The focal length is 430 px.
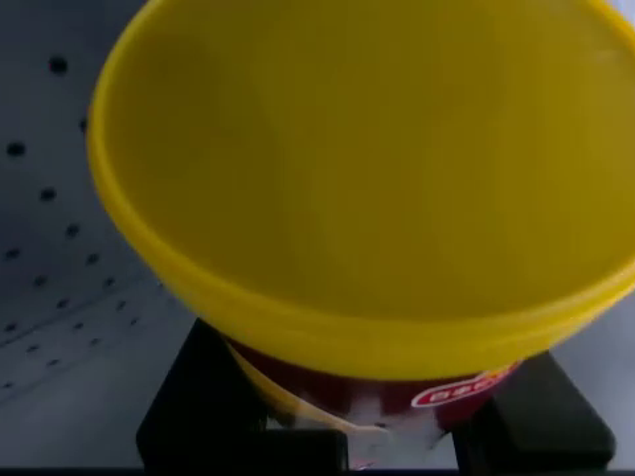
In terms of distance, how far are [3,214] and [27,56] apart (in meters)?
0.067

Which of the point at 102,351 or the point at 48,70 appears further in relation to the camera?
the point at 102,351

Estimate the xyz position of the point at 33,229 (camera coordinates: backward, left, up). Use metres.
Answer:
(-0.197, 0.129, 0.004)

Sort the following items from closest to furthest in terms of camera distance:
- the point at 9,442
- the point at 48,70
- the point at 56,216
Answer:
the point at 48,70 < the point at 56,216 < the point at 9,442

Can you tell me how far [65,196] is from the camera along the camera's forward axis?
19.5 cm

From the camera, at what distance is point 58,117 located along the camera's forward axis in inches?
6.72

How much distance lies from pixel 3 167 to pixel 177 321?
159mm

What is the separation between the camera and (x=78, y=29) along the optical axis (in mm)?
158

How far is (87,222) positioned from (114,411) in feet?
0.400

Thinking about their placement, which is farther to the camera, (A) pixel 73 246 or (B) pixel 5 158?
(A) pixel 73 246

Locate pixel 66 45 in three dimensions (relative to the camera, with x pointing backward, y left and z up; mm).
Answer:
(-160, 92, 71)

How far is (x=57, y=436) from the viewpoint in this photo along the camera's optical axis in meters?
0.250

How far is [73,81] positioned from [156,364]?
0.592 feet

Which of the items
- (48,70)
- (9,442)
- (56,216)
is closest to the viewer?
(48,70)

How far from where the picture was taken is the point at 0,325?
0.227 meters

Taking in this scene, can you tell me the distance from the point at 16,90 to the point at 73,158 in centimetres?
3.7

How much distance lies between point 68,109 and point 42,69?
17mm

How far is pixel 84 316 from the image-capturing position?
25.5 centimetres

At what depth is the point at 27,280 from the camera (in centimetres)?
21.7

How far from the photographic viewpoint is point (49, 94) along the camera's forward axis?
0.536 feet

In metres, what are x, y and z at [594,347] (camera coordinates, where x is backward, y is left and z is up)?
(-0.292, -0.189, -0.074)

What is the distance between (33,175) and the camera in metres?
0.176

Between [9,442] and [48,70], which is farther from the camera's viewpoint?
[9,442]
